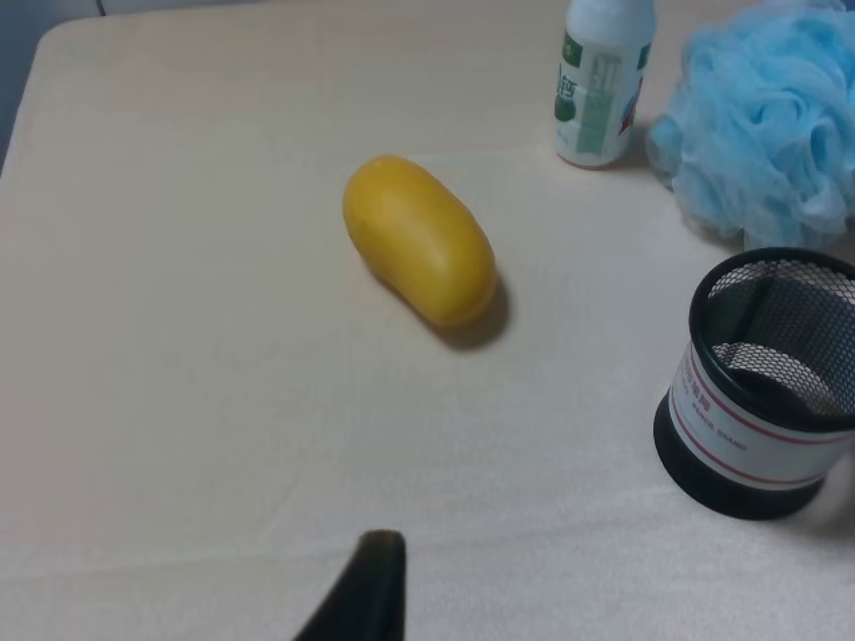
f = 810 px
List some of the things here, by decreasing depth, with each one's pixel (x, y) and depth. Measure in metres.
1. white bottle: [607, 44], 0.446 m
2. blue bath sponge: [756, 134], 0.418 m
3. yellow mango: [413, 233], 0.415 m
4. black mesh pen holder: [756, 411], 0.311 m

